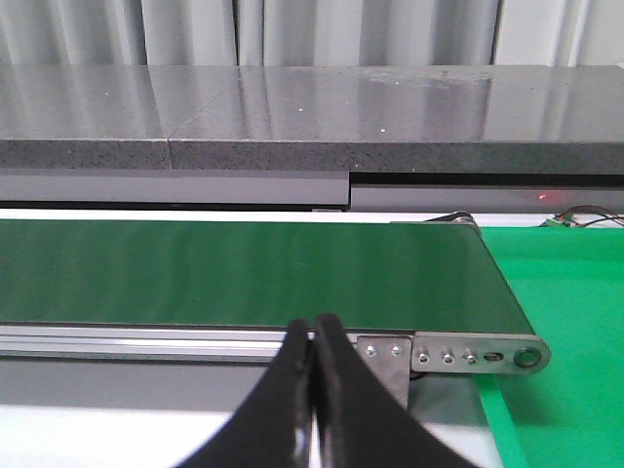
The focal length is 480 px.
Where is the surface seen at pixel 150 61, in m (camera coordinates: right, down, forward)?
(-0.357, -0.363, 1.091)

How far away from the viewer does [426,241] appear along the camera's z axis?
15.74 inches

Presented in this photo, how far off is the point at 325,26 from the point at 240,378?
0.872 meters

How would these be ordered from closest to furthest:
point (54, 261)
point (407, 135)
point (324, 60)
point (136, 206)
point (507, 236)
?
point (54, 261) → point (507, 236) → point (407, 135) → point (136, 206) → point (324, 60)

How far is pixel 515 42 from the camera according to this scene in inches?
41.38

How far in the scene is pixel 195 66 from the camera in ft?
3.534

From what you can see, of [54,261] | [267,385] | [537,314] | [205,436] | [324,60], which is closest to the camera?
[267,385]

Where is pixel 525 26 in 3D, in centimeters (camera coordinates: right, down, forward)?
(46.2, -41.8, 103.5)

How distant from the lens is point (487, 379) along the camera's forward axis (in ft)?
1.022

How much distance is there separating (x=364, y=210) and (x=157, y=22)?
72.4cm

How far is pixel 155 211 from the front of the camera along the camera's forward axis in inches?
24.71

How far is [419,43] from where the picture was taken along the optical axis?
1.062 m

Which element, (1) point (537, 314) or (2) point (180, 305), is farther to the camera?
(1) point (537, 314)

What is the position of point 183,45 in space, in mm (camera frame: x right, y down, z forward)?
(-280, -397, 1083)

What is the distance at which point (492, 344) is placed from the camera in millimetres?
291

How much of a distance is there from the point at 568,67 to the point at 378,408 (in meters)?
1.149

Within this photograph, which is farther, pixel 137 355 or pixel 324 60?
pixel 324 60

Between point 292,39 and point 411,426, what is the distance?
1076mm

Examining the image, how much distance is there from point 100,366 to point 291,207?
0.316 meters

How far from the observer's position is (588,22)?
102.8cm

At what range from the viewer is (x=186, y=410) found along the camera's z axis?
1.094 feet

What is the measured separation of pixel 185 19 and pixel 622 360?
3.324 feet

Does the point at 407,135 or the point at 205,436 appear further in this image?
the point at 407,135
